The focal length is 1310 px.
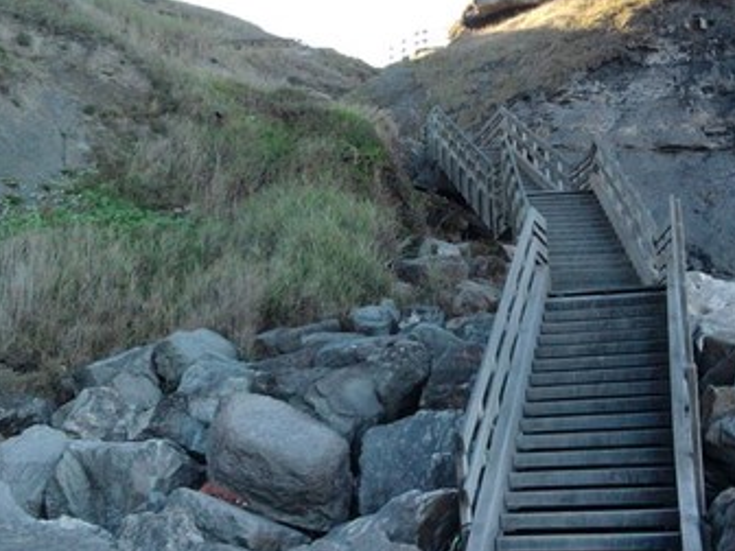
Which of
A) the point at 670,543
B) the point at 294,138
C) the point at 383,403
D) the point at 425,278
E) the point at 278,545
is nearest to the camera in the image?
the point at 670,543

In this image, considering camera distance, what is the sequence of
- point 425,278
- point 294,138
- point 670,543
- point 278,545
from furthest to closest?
point 294,138
point 425,278
point 278,545
point 670,543

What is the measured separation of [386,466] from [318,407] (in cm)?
157

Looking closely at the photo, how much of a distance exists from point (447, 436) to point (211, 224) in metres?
9.15

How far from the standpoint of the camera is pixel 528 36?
34631mm

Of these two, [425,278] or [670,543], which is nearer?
[670,543]

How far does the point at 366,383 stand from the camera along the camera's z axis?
47.4 feet

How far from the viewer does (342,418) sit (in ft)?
46.3

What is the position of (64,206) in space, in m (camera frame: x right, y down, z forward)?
(-5.15, -1.18, 22.34)

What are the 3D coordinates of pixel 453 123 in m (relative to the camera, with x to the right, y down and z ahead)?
(1.96, -3.45, 29.48)

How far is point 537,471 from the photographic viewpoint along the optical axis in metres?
11.6

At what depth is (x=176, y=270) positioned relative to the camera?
767 inches

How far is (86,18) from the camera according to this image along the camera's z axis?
3054 centimetres

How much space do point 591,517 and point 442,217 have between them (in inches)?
609

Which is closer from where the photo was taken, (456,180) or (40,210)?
(40,210)

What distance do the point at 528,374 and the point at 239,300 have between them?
20.9 ft

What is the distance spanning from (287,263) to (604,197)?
16.5 ft

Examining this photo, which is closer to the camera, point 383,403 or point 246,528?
point 246,528

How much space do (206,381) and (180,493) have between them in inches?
122

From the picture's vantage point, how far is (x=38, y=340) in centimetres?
1721

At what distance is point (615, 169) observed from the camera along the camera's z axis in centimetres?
1965

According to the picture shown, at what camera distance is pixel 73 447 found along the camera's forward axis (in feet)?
44.3

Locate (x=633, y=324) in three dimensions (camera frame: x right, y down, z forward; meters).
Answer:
(2.81, 0.52, 13.76)
